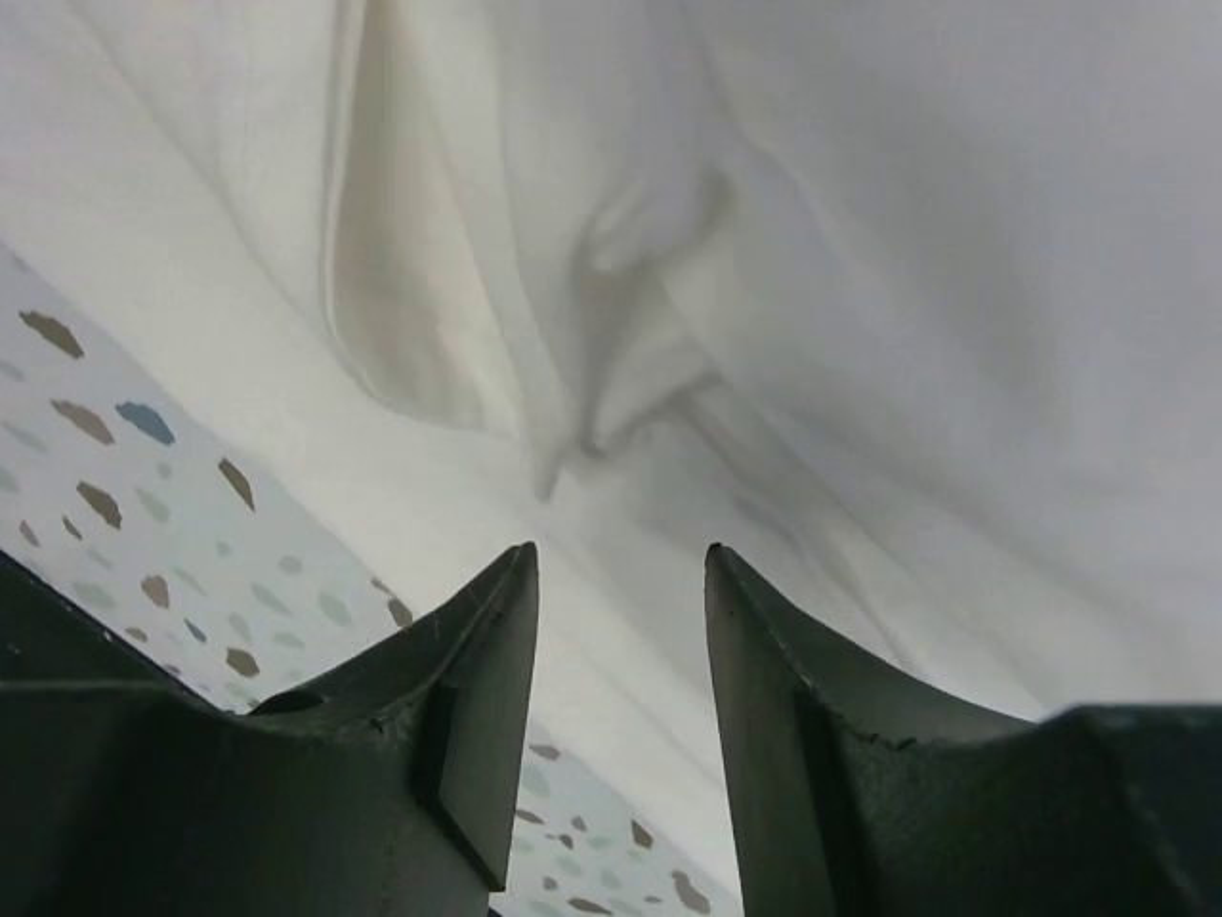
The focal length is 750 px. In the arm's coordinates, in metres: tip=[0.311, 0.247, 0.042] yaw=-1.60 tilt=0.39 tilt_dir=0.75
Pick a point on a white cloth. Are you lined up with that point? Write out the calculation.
White cloth: at (842, 287)
Spot straight below the gripper: (651, 489)
Gap right in the picture ≈ 0.033 m
Gap up in the picture ≈ 0.052 m
Picture right, in the arm's axes = (cos(yaw), sin(yaw)) = (cos(-1.60), sin(-1.60)) = (-0.029, -1.000)
Picture up, in the arm's axes = (-sin(yaw), cos(yaw)) = (1.000, -0.029)
Move = gap right × picture right + gap up × picture up = 0.033 × (-0.029, -1.000) + 0.052 × (1.000, -0.029) = (0.051, -0.035) m
New position = tip + move = (0.311, 0.247) + (0.051, -0.035) = (0.362, 0.212) m
Distance to move = √(0.051² + (-0.035)²) = 0.062 m
Lined up (within 0.02 m)? 0.062 ≥ 0.02, so no
